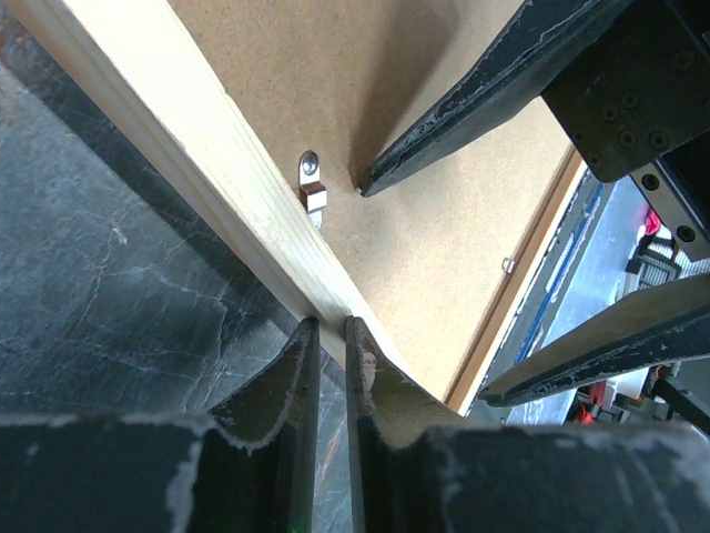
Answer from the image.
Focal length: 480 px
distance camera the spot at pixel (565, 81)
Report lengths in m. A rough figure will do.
0.16 meters.

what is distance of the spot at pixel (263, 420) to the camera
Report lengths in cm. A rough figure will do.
7 centimeters.

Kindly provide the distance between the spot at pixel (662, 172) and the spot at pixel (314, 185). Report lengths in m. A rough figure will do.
0.11 meters.

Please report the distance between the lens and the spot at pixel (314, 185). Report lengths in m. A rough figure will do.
0.13 meters.

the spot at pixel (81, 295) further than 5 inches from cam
No.

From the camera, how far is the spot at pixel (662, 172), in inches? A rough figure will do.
6 inches.

